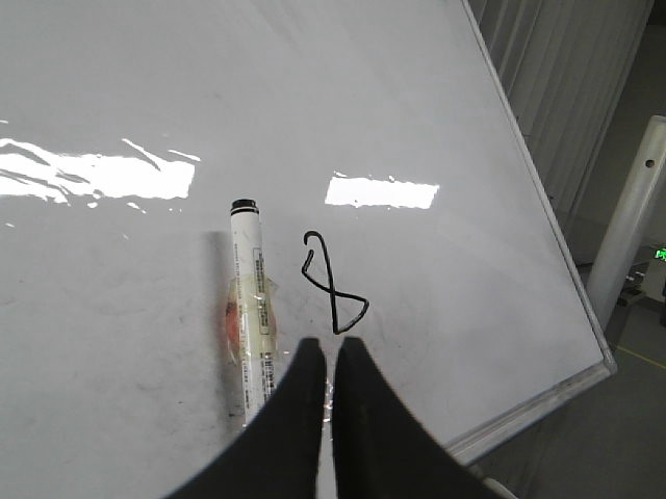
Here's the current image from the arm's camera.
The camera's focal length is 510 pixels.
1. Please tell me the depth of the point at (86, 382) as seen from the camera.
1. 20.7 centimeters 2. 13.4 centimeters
1.
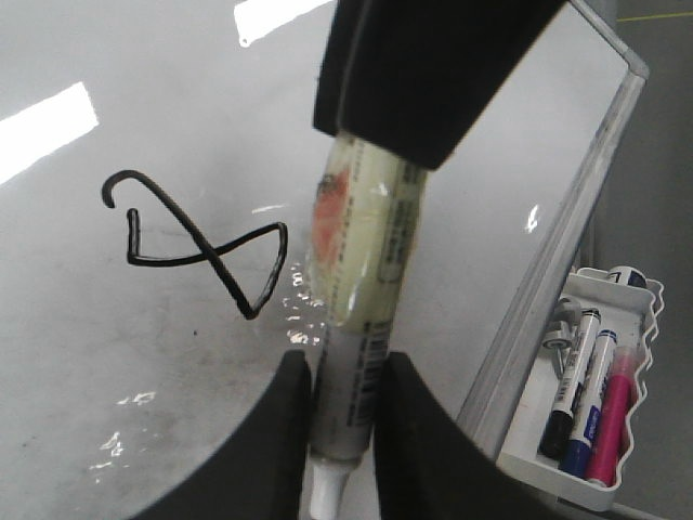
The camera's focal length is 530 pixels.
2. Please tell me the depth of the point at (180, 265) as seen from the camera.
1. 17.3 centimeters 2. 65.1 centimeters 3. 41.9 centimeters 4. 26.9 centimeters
1.
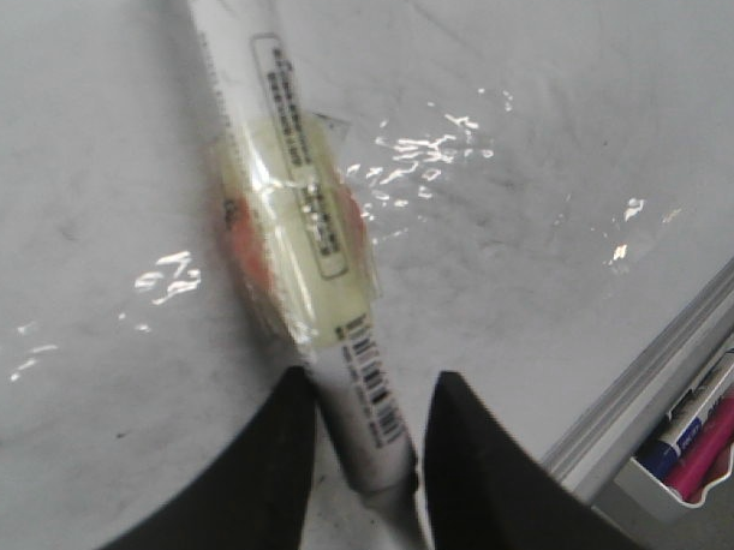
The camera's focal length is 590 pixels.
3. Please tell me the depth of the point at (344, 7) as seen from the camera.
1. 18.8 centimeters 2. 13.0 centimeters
2.
